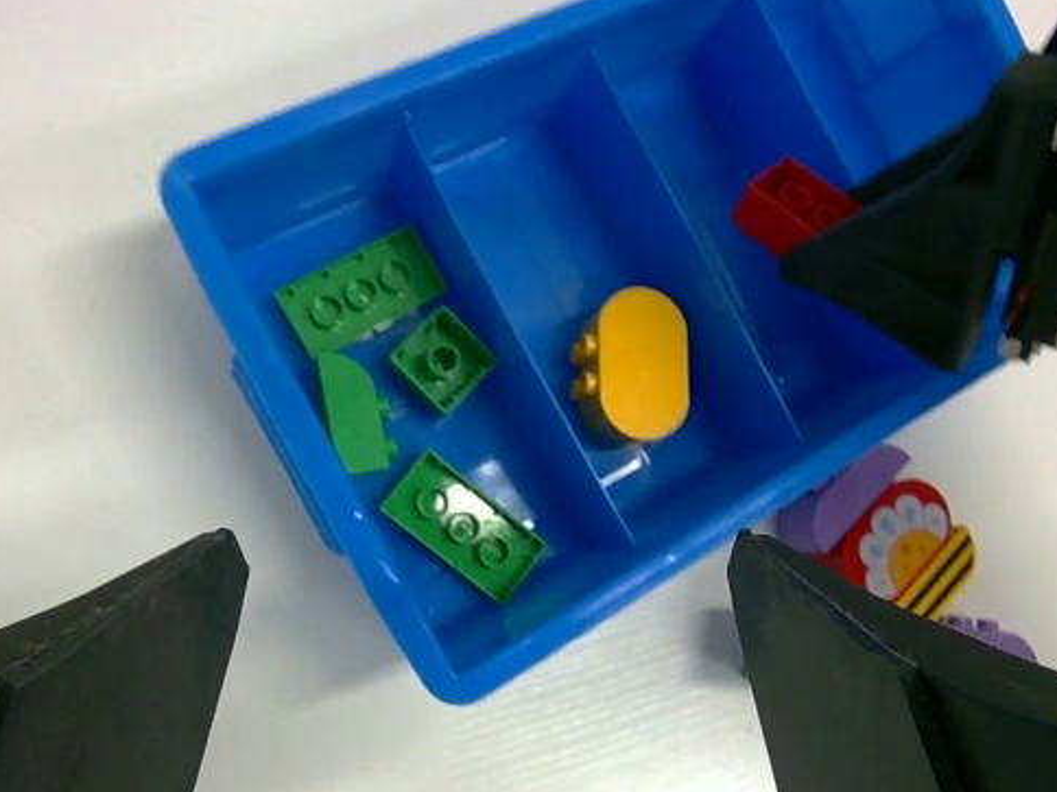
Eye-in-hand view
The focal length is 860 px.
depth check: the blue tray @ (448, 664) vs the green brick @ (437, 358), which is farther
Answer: the green brick
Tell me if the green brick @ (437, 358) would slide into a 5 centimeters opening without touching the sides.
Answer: yep
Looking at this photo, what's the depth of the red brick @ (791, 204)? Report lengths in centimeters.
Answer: about 33.7 centimeters
